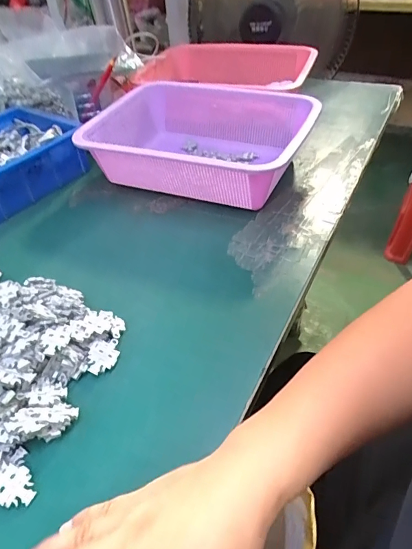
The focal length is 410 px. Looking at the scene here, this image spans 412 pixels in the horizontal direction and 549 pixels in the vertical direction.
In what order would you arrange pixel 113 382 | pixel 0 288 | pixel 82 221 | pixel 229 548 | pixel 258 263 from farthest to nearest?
pixel 82 221
pixel 258 263
pixel 0 288
pixel 113 382
pixel 229 548

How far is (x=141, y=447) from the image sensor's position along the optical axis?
0.32m

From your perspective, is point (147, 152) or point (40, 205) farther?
point (40, 205)

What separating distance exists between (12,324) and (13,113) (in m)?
0.43

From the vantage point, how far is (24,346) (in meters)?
0.34

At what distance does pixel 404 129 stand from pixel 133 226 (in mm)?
2157

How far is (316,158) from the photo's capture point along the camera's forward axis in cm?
61.1

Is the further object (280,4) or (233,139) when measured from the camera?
(280,4)

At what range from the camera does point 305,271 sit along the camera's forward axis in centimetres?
44.1

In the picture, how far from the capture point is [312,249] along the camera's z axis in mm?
470

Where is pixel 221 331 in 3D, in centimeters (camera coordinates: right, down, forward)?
(1.5, 5.6, 39.8)

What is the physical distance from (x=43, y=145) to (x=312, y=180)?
374 mm

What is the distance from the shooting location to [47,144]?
1.831 ft

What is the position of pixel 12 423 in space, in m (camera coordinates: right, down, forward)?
(-0.147, 0.113, 0.308)

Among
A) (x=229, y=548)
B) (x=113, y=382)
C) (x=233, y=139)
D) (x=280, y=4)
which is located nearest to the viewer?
(x=229, y=548)

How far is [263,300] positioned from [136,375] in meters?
0.15

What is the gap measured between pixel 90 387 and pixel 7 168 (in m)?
0.34

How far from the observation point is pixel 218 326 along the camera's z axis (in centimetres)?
40.2

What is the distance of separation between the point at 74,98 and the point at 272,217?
0.37 m

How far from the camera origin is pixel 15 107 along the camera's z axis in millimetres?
643

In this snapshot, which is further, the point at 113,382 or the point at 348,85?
the point at 348,85

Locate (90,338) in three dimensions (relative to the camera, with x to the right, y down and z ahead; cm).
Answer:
(-10.7, 5.9, 37.5)

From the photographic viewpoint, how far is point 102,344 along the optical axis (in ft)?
1.24
